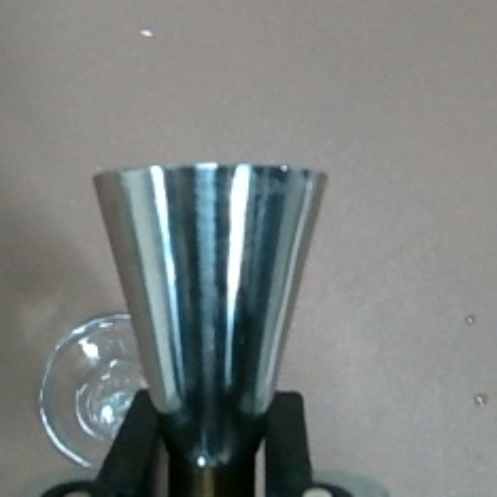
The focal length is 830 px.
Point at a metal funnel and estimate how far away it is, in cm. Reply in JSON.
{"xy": [207, 236], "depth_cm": 12.0}
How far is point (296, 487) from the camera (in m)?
0.124
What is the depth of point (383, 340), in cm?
36.7
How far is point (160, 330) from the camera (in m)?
0.125
